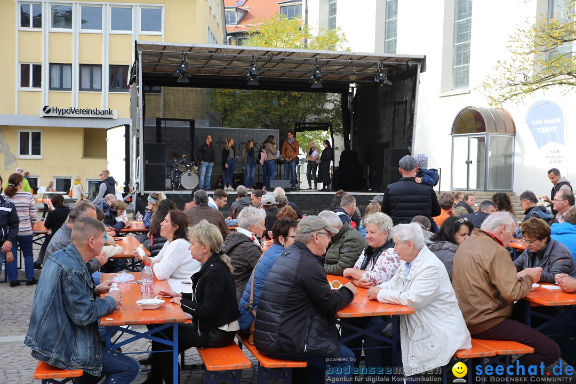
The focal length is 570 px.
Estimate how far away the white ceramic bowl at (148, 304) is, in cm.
404.3
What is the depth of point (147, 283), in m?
4.293
